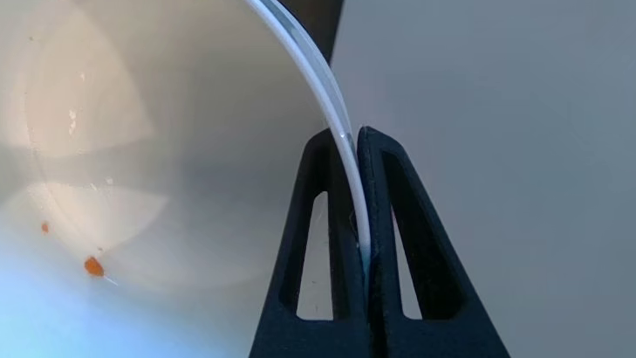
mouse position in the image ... Not in the image
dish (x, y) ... (36,153)
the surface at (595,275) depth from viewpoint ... 26 centimetres
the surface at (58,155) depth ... 18 centimetres
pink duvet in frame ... No
